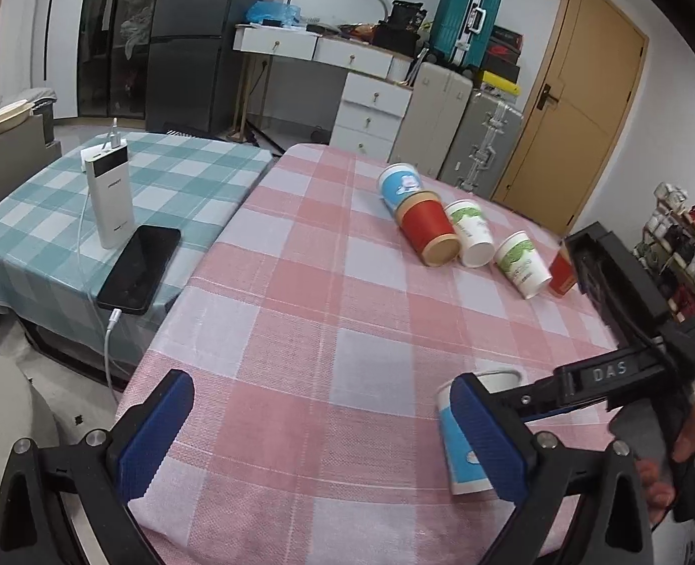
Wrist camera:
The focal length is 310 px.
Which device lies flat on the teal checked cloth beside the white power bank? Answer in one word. Phone
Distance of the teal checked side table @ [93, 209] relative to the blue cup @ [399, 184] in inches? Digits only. 19.0
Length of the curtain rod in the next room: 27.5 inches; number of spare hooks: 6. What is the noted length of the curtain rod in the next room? The curtain rod is noted as 27.5 inches long.
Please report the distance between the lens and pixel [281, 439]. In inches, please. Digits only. 7.9
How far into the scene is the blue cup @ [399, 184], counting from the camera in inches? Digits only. 18.2
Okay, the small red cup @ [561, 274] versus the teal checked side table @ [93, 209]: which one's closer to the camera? teal checked side table
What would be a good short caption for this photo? Gripper working at a checked table
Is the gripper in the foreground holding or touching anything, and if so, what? A blue and white paper cup
